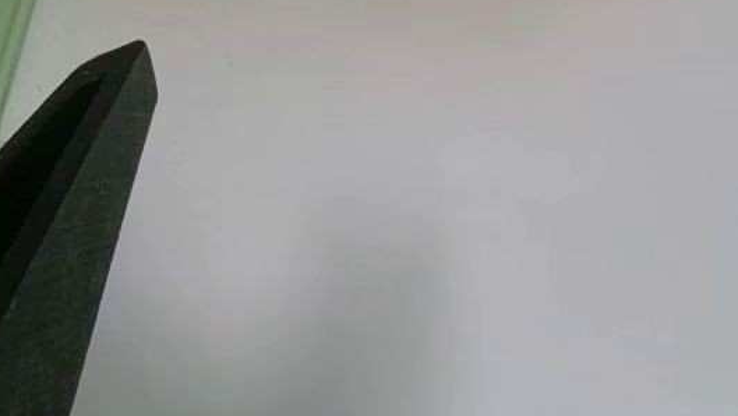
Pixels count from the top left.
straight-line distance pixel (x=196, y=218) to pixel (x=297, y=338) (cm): 4.9
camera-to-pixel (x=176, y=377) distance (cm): 26.0
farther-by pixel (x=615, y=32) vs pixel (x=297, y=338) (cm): 7.4
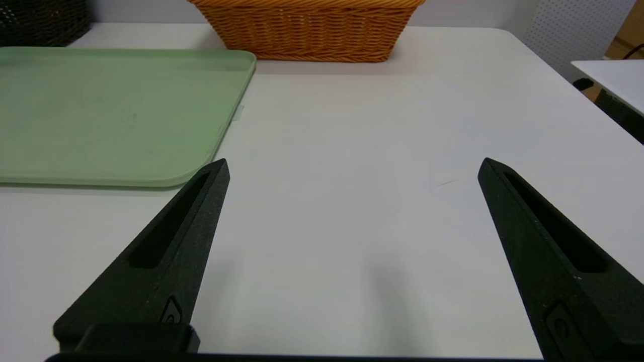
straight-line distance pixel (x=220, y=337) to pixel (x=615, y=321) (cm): 16.7
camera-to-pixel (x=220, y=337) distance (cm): 17.4
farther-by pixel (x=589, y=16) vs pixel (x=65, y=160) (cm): 97.0
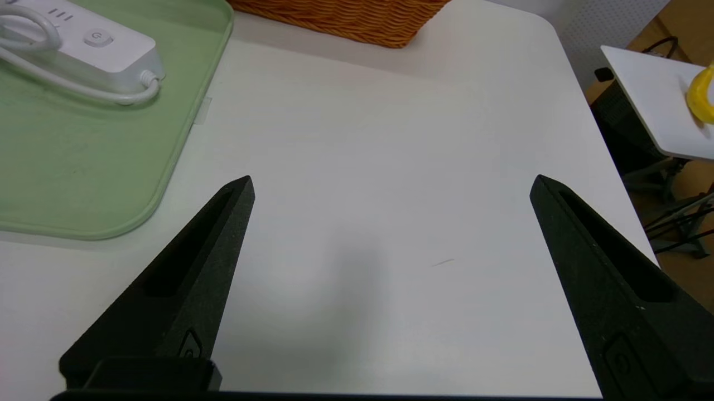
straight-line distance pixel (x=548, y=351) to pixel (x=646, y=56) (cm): 126.6
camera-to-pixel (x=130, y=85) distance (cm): 26.4
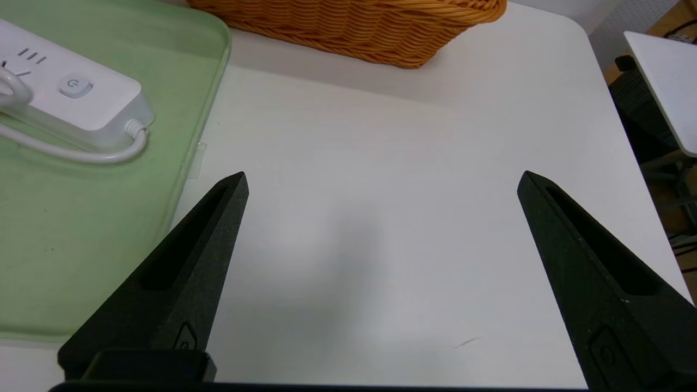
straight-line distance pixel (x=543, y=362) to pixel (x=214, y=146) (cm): 27.3
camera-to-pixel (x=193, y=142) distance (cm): 25.2
